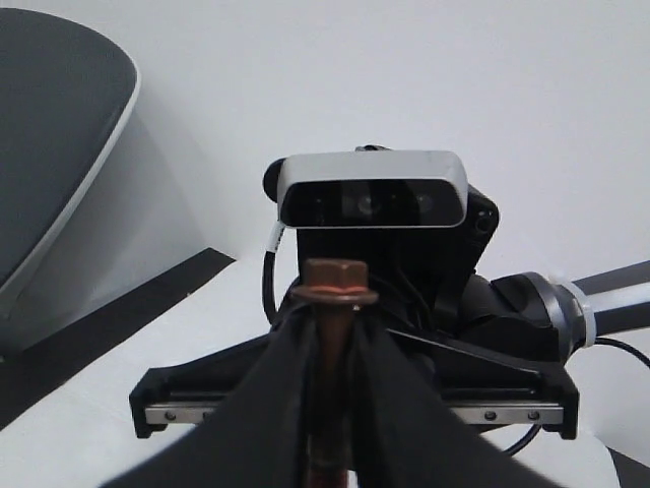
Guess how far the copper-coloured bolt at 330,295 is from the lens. 11.2 centimetres
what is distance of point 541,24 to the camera 56.0 centimetres
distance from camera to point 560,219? 61.0 centimetres
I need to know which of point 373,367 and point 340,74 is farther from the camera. Point 340,74
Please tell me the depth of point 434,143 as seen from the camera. 62.7 centimetres
